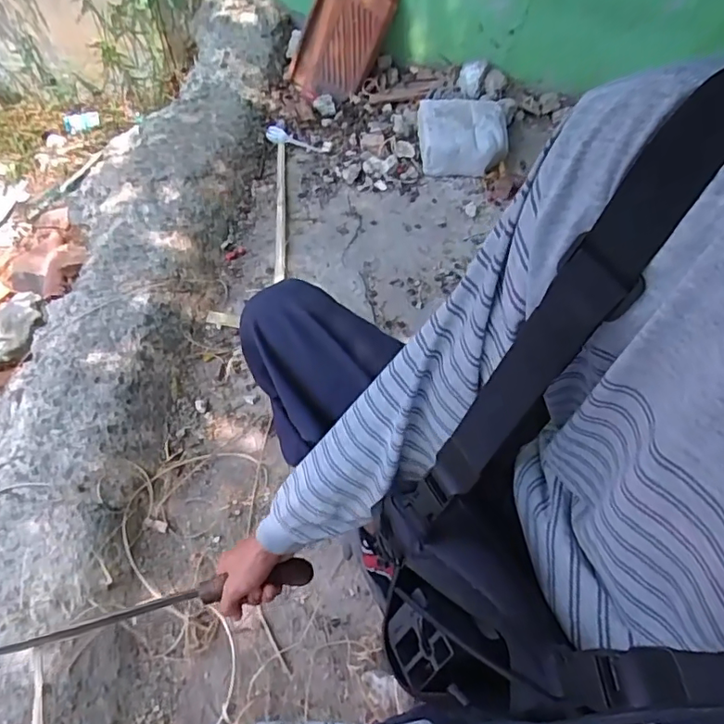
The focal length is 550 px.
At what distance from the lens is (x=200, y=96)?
4.789 feet

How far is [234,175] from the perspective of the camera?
1364 mm

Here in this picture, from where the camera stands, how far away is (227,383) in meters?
1.08

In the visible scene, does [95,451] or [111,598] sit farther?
[95,451]

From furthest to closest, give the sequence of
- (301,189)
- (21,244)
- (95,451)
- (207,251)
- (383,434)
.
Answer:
1. (21,244)
2. (301,189)
3. (207,251)
4. (95,451)
5. (383,434)

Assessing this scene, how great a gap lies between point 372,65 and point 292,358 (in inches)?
52.48

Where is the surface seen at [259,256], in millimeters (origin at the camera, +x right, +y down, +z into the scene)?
(-242, -248, 1287)

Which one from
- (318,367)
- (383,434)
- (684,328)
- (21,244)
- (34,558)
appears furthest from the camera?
(21,244)

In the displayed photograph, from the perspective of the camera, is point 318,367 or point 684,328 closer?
point 684,328

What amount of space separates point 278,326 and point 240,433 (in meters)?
0.45

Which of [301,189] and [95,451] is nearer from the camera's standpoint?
[95,451]

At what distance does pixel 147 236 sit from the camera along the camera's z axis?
1.16m

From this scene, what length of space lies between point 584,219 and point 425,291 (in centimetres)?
97.0

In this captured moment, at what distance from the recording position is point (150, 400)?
3.290 feet

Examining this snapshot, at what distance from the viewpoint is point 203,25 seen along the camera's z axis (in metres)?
1.59

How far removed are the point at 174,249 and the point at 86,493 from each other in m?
0.54

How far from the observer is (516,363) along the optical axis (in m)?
0.35

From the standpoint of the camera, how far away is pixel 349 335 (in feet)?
2.09

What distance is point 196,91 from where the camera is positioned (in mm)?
1475

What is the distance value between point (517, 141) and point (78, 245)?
4.374 feet

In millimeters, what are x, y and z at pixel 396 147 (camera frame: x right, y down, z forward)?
(95, -591, 1512)

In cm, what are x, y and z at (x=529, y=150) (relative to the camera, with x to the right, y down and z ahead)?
(49.9, -62.8, 162.7)

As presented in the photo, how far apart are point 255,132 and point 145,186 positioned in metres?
0.37
